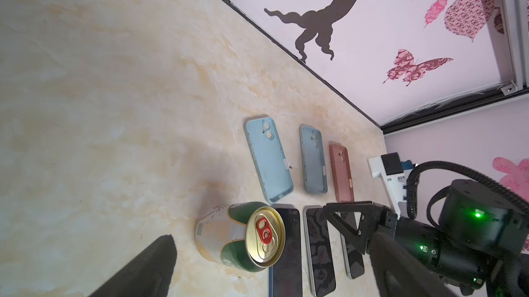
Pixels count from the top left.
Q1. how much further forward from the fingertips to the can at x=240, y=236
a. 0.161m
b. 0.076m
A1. b

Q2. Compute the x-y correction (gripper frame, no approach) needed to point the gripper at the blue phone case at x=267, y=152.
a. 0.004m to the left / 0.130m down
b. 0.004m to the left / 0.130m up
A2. a

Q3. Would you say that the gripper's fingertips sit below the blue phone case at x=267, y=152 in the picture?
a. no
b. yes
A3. b

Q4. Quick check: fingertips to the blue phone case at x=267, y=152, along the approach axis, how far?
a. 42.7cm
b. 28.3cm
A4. b

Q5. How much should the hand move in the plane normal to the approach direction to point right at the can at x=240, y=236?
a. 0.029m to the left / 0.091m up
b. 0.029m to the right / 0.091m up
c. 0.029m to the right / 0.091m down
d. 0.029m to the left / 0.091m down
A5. d

